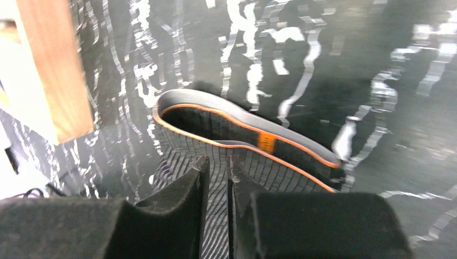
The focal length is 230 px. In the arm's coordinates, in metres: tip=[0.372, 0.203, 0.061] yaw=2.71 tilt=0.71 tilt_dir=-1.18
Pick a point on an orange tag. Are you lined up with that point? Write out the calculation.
Orange tag: at (265, 144)
Spot straight below the gripper: (245, 137)
Gap right in the image ~ 0.015 m
Gap up in the image ~ -0.003 m
Image right, in the arm's axes = (cos(yaw), sin(yaw)) = (cos(2.71), sin(2.71)) = (-0.908, 0.418)
Image up, in the arm's axes = (-sin(yaw), cos(yaw)) = (-0.418, -0.908)
Move = gap right * image right + gap up * image up = 0.015 * (-0.908, 0.418) + (-0.003) * (-0.418, -0.908) = (-0.012, 0.009) m
Target = tip + move = (0.372, 0.203) + (-0.012, 0.009) = (0.360, 0.212) m
Length of the move = sqrt((-0.012)**2 + 0.009**2) = 0.015 m
Lined up (within 0.02 m)? 0.015 < 0.02, so yes
